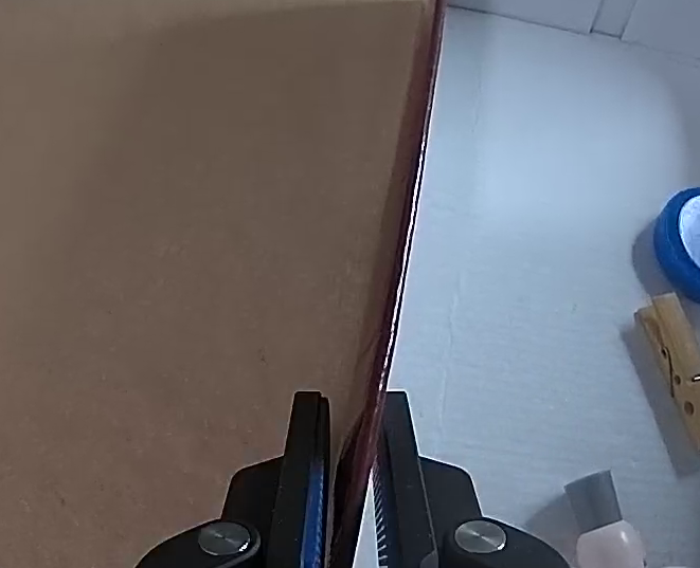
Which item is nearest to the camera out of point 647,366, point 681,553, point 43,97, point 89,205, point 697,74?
point 681,553

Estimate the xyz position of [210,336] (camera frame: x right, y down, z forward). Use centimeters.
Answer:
(-4.8, 1.8, 21.9)

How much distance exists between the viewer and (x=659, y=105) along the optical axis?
0.925ft

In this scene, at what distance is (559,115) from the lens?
274 mm

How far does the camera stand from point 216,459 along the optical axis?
0.652 feet

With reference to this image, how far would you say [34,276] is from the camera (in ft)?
0.742

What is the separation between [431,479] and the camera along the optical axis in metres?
0.094

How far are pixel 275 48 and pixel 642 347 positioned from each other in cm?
20.6

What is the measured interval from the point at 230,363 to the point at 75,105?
146 millimetres

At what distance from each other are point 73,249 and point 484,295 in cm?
15.4

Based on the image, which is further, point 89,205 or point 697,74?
point 697,74

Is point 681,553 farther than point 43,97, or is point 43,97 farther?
point 43,97

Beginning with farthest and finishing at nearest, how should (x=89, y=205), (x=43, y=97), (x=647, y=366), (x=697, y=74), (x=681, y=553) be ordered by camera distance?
(x=697, y=74) → (x=43, y=97) → (x=89, y=205) → (x=647, y=366) → (x=681, y=553)

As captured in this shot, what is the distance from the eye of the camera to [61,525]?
0.184 metres

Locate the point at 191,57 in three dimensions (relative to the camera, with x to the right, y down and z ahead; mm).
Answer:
(-74, -105, 284)

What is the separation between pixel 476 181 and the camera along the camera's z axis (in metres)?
0.253

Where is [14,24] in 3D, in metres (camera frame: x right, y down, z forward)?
(-0.182, -0.137, 0.297)

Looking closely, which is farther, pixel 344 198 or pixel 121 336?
pixel 344 198

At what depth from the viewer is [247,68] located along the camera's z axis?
0.924 feet

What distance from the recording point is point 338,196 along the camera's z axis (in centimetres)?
24.9

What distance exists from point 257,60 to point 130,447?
0.180 metres

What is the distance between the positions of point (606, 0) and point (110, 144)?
24.7 cm

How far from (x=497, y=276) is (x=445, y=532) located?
16.0 centimetres
